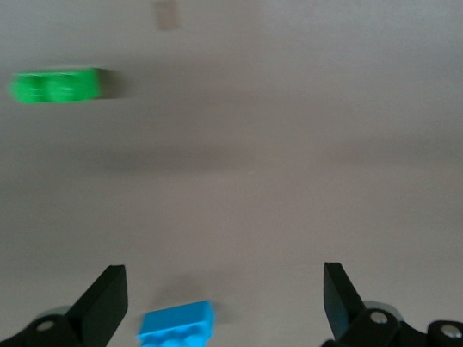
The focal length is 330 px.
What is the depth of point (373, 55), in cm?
36.7
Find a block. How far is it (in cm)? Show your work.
Position in the image: (182, 325)
Endpoints: (143, 323), (213, 323)
Apparent size = 213 - 143 = 70 px
True size ≈ 10.0 cm
Depth = focal length · true size / apparent size = 330 · 10.0 / 70 = 47.1 cm
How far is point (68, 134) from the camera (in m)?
0.39
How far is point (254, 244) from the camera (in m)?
0.45
